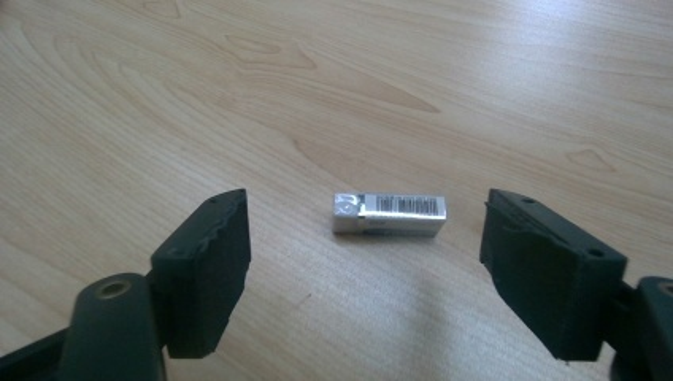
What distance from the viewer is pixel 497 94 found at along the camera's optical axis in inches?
7.14

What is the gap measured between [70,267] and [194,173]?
0.061m

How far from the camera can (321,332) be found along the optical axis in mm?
127

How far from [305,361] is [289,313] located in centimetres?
1.8

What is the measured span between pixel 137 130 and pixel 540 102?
0.679 feet

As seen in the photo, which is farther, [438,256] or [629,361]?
[438,256]

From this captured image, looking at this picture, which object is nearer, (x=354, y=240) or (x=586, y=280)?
(x=586, y=280)

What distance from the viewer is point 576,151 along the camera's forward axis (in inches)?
6.42

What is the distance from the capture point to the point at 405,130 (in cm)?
17.0

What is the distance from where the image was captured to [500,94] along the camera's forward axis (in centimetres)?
18.1

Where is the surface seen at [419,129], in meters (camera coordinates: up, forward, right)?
(0.030, 0.171, 0.042)

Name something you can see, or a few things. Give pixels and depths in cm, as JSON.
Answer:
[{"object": "eraser", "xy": [388, 213], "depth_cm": 13.1}]

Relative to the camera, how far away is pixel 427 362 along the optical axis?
0.399 ft

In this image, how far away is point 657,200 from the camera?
15.0cm

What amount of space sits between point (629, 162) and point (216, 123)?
19.9cm

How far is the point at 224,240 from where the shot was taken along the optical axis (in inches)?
3.12

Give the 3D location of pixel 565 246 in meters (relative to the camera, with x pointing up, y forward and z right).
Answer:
(-0.011, 0.069, 0.046)

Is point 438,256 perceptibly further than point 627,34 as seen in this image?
No
